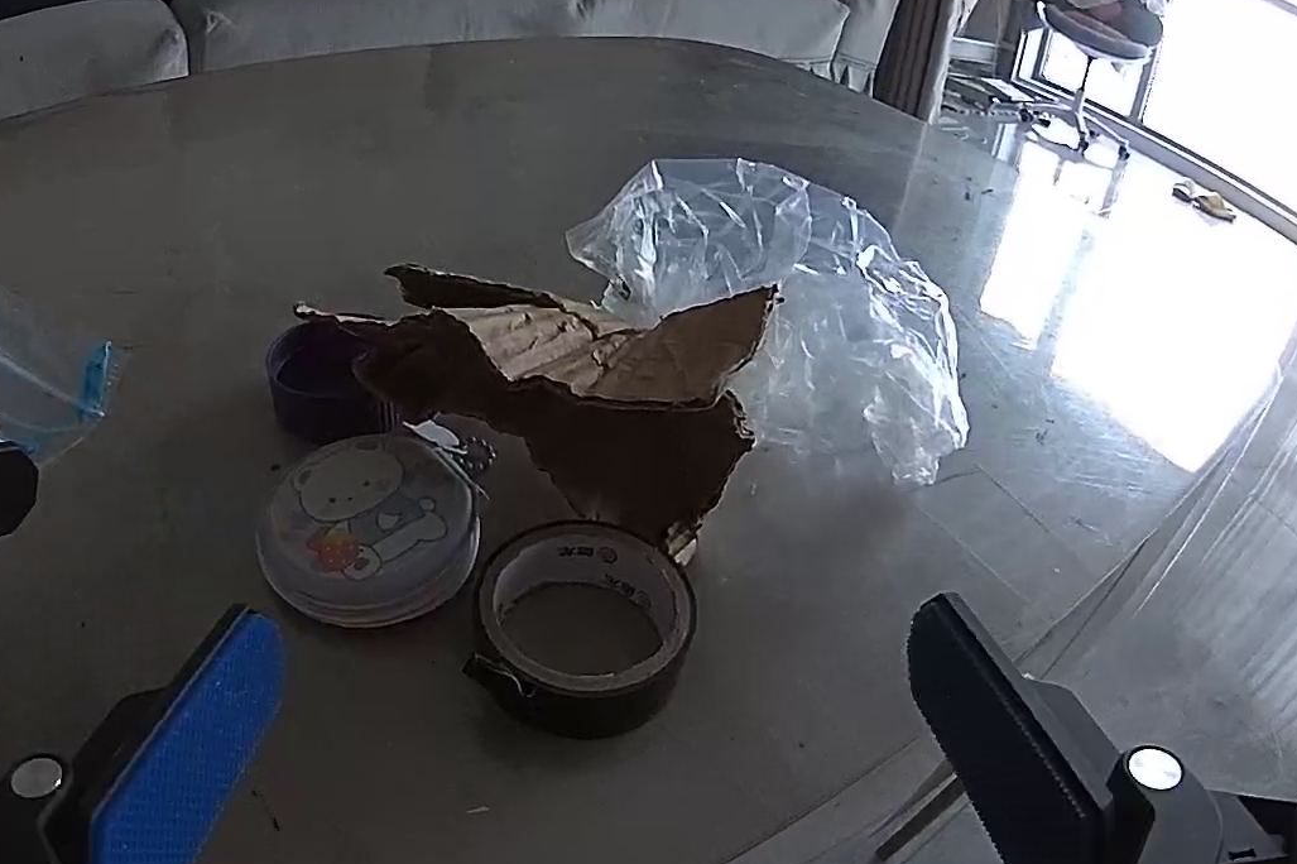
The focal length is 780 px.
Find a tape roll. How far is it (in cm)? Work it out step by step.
Position in the image: (580, 551)
Opposite edges: (476, 594), (681, 662)
Size in the image = √((681 − 476)² + (662 − 594)²) = 216 px
Real size ≈ 4.5 cm
Depth = focal length × real size / size in the image = 780 × 4.5 / 216 = 16.2 cm
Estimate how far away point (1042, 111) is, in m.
2.745
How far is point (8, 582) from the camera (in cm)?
15.8
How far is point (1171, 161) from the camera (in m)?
2.690
